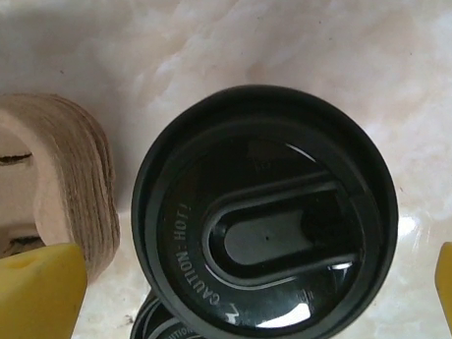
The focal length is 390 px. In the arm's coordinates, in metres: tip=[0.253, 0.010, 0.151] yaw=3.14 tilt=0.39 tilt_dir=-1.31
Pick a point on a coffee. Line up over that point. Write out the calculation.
Coffee: at (263, 235)
Spot straight below the gripper: (267, 231)
Gap right in the picture ≈ -0.001 m
Gap up in the picture ≈ -0.001 m
Picture right, in the arm's axes = (cos(yaw), sin(yaw)) = (cos(3.14), sin(3.14)) = (-1.000, 0.002)
Picture up, in the arm's axes = (-sin(yaw), cos(yaw)) = (-0.002, -1.000)
Move = gap right × picture right + gap up × picture up = -0.001 × (-1.000, 0.002) + (-0.001) × (-0.002, -1.000) = (0.001, 0.001) m
Target = tip + move = (0.253, 0.010) + (0.001, 0.001) = (0.254, 0.011) m
Distance to move = √(0.001² + 0.001²) = 0.001 m
Lined up to begin with (within 0.02 m)? 0.001 < 0.02, so yes
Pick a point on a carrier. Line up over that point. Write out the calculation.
Carrier: at (23, 171)
Spot straight below the gripper: (267, 231)
Gap right in the picture ≈ -0.135 m
Gap up in the picture ≈ -0.001 m
Picture right, in the arm's axes = (cos(yaw), sin(yaw)) = (cos(3.14), sin(3.14)) = (-1.000, 0.002)
Picture up, in the arm's axes = (-sin(yaw), cos(yaw)) = (-0.002, -1.000)
Move = gap right × picture right + gap up × picture up = -0.135 × (-1.000, 0.002) + (-0.001) × (-0.002, -1.000) = (0.135, 0.001) m
Target = tip + move = (0.253, 0.010) + (0.135, 0.001) = (0.388, 0.011) m
Distance to move = √(0.135² + 0.001²) = 0.135 m
Lined up to begin with (within 0.02 m)? 0.135 ≥ 0.02, so no
